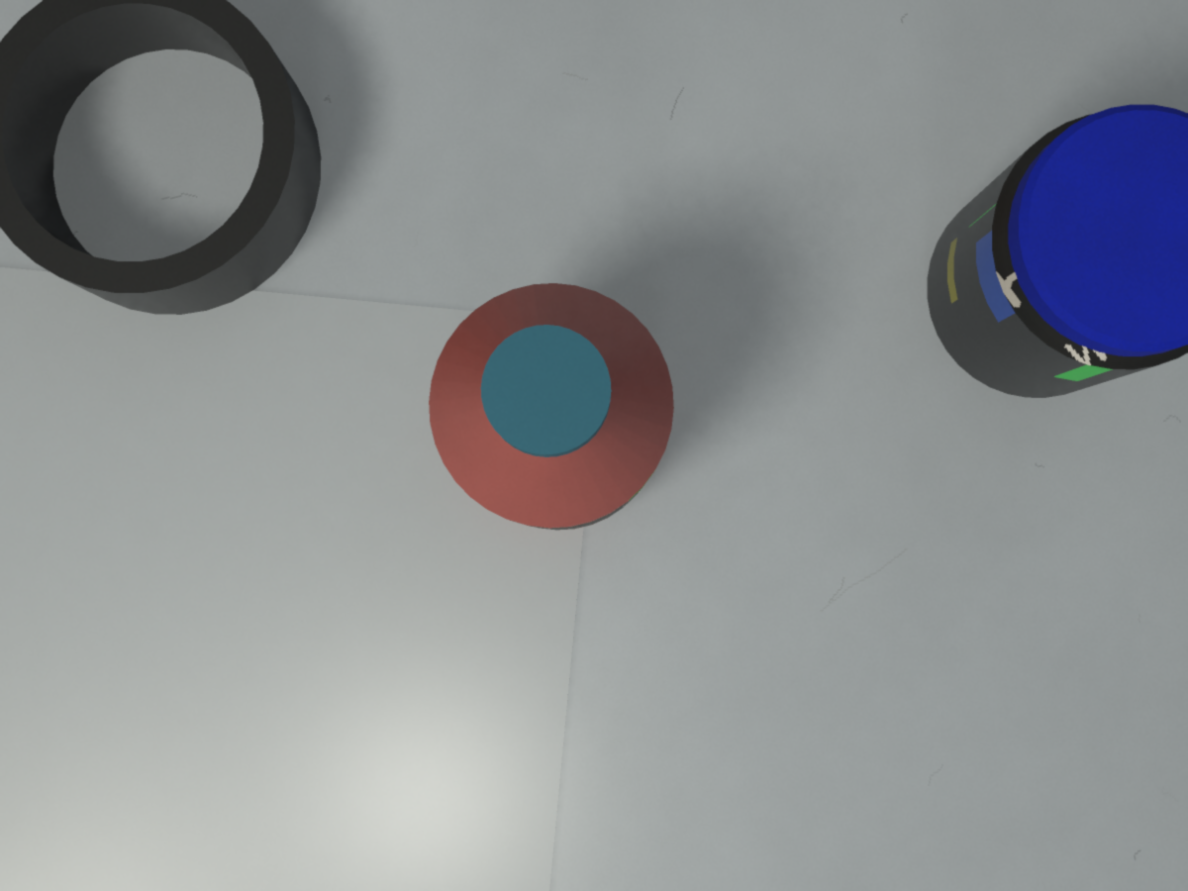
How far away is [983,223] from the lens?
0.470 metres

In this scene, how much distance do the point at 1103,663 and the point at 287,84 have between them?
30.5 cm

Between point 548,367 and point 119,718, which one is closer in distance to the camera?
point 548,367

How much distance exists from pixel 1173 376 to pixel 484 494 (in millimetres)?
240

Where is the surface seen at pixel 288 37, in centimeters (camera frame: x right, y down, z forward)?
(-9.8, -13.1, 55.9)

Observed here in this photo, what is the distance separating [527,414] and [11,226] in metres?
0.194

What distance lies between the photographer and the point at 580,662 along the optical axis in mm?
548

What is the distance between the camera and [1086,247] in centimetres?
43.7

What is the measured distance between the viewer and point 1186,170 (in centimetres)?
43.8

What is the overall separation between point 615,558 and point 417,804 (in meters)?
0.098

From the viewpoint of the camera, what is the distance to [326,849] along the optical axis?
544 mm

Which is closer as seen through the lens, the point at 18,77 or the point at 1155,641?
the point at 18,77

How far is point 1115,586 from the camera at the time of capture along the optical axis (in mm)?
548

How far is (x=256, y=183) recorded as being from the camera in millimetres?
507

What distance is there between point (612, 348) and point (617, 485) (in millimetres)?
35

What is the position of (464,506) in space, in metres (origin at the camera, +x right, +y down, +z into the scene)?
(-0.041, 0.019, 0.549)

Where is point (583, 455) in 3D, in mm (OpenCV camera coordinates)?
(-3, 3, 423)

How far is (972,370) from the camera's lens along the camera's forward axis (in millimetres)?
539

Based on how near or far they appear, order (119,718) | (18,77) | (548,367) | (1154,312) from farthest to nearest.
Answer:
(119,718) > (18,77) > (1154,312) > (548,367)

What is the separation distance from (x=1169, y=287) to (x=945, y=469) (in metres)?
0.128

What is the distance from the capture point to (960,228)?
1.663 ft

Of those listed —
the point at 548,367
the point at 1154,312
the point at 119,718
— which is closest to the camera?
the point at 548,367
